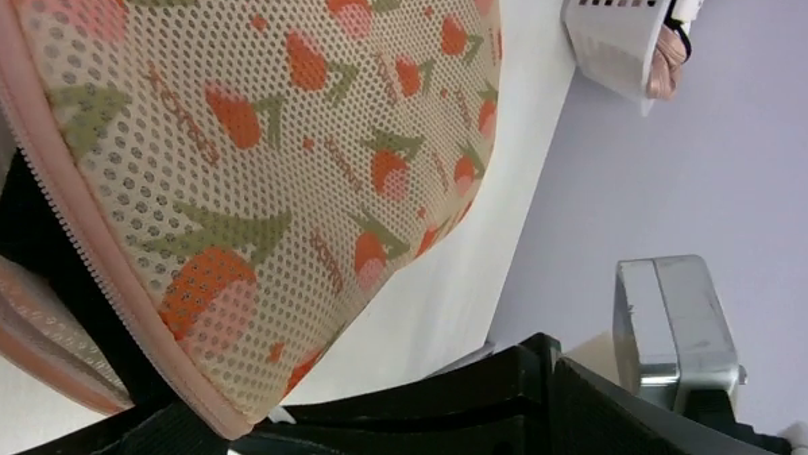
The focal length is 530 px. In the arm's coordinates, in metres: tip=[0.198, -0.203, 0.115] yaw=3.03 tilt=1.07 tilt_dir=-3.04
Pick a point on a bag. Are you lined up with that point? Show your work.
Bag: pixel (267, 150)
Where the gripper would land if lowered vertically: (124, 257)
Offset right in the picture ~ 0.001 m
Offset up in the picture ~ 0.056 m
Picture right, in the arm's axes = (cos(yaw), sin(yaw)) = (cos(3.03), sin(3.03)) = (-0.994, 0.111)
Picture up, in the arm's axes = (-sin(yaw), cos(yaw)) = (-0.111, -0.994)
Move = offset right * picture right + offset up * picture up = 0.001 * (-0.994, 0.111) + 0.056 * (-0.111, -0.994) = (-0.007, -0.056) m
Target = tip + move = (0.198, -0.203) + (-0.007, -0.056) = (0.191, -0.259) m
Distance to move = sqrt((-0.007)**2 + (-0.056)**2) = 0.056 m
Lined up (within 0.02 m)? 0.056 >= 0.02, so no
